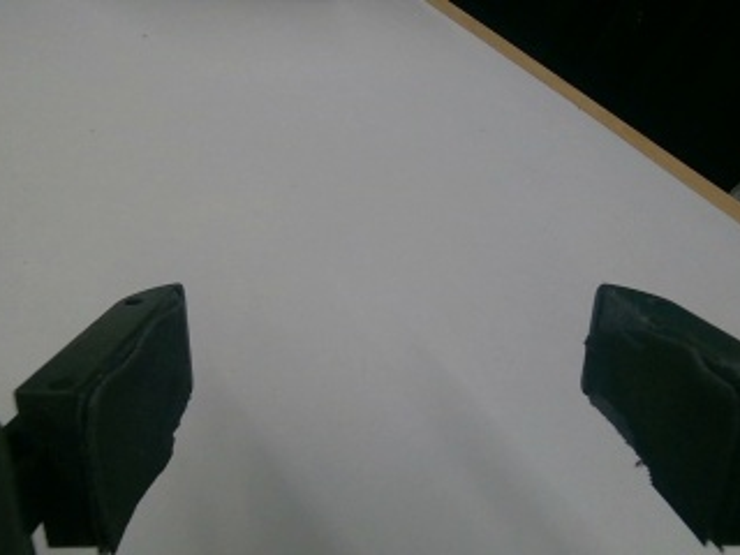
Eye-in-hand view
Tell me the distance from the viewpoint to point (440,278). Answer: 0.217 meters
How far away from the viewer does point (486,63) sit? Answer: 0.411 meters
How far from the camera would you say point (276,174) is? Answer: 0.230 meters
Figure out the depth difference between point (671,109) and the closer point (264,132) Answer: 1.140 meters
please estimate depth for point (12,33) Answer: 0.239 meters
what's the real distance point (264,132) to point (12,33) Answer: 0.135 meters
